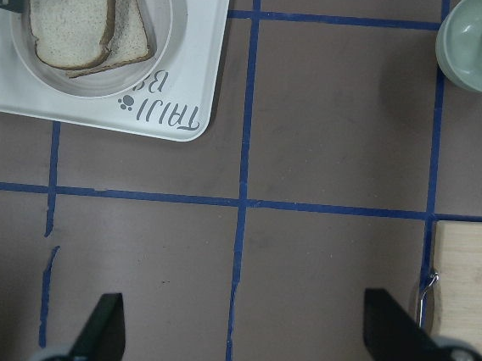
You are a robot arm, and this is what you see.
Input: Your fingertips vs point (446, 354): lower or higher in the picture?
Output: higher
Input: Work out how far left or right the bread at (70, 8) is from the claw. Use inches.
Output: 7 inches to the left
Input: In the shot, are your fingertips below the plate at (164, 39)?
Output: yes
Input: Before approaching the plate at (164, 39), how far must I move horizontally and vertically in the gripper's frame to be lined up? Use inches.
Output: 3 inches to the left / 7 inches up
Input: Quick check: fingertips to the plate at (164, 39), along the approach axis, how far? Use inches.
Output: approximately 14 inches
